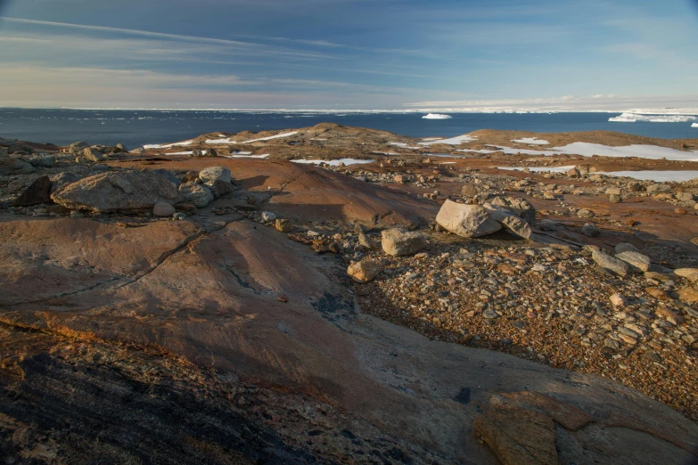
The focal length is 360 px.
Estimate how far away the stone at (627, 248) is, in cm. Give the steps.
Endpoints: (614, 252), (637, 249)
Actual size ≈ 38.6 cm
Apparent size = √((637 - 614)² + (252 - 249)²) = 23 px
Depth = focal length · actual size / apparent size = 360 · 38.6 / 23 = 604.2 cm
